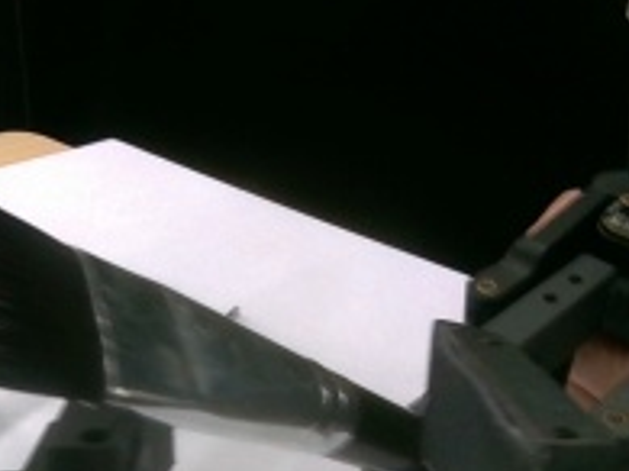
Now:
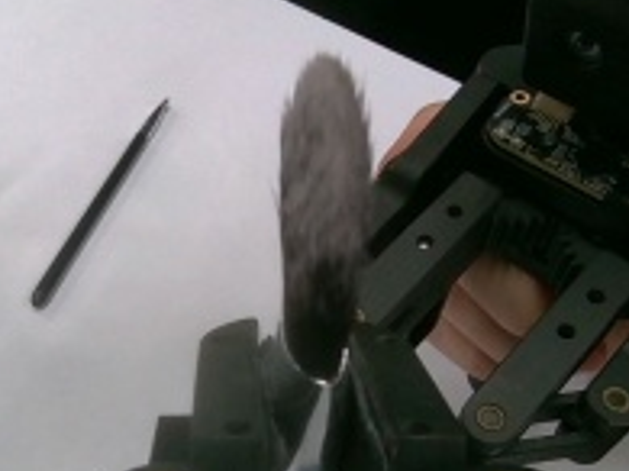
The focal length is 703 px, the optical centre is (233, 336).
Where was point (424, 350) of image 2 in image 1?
out of view
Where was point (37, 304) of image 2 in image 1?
out of view
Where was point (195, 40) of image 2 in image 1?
[265, 263]
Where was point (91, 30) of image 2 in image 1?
[172, 255]
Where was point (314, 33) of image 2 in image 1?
[378, 258]
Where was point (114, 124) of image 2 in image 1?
hidden
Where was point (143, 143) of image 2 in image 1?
hidden
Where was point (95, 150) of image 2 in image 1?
hidden
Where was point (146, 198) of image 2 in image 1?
hidden
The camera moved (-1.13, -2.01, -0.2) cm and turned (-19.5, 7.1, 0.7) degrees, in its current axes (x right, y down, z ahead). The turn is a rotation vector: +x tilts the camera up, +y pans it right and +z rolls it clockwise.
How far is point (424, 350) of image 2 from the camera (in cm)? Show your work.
Same point in image 1: out of view, so can't triangulate
Estimated depth ≈ 29.6 cm
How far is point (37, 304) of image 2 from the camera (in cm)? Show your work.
Same point in image 1: out of view, so can't triangulate
Estimated depth ≈ 25.4 cm
